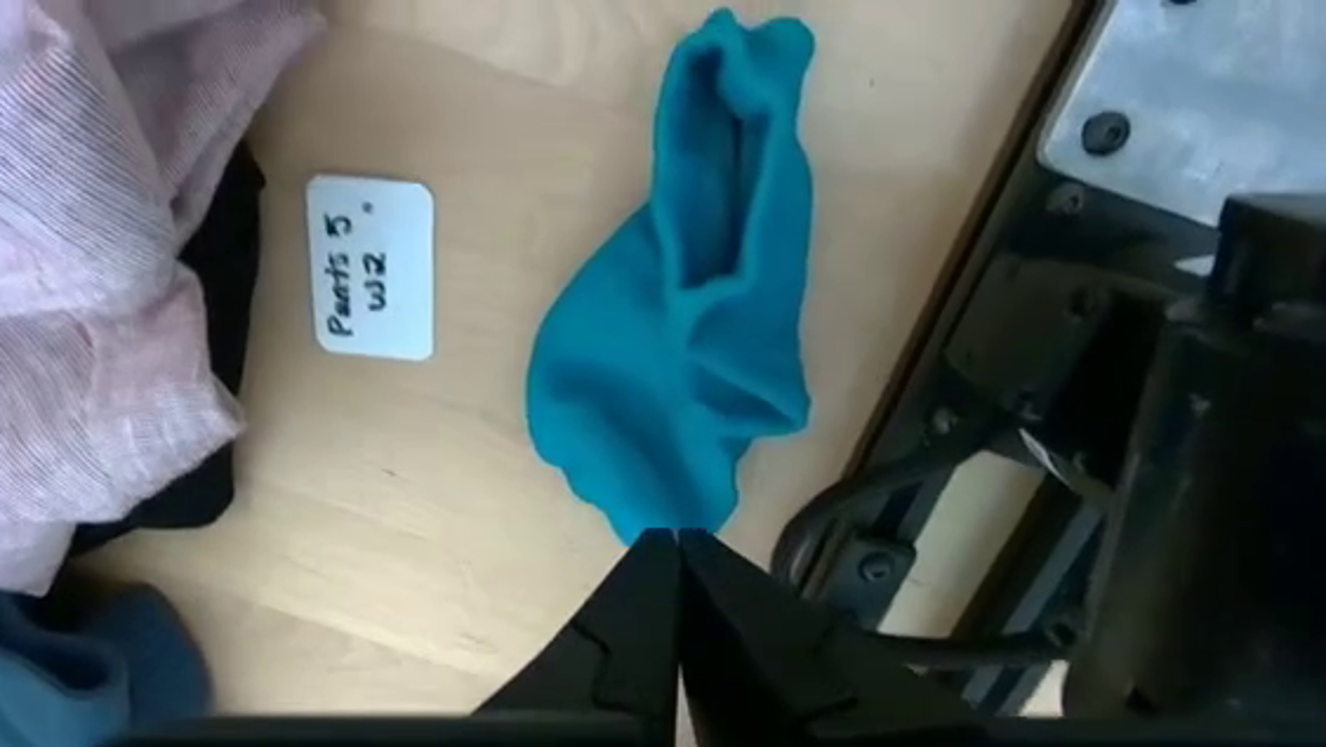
* **the white label card at <370, 269> aperture needed:** 37 millimeters
